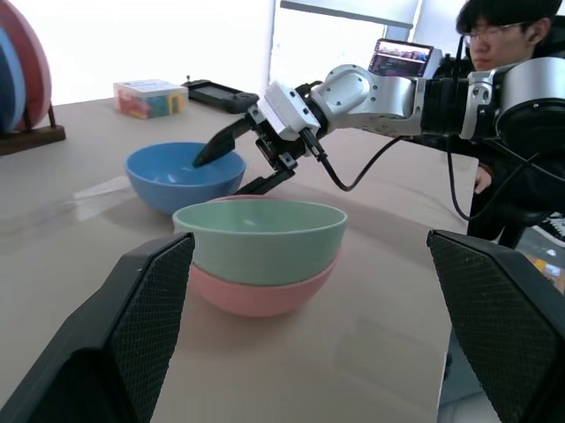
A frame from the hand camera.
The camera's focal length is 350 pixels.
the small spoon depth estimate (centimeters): not visible
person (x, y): (499, 36)
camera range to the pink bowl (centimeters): 23.8
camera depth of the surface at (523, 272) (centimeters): 6.9
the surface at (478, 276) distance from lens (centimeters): 7.6
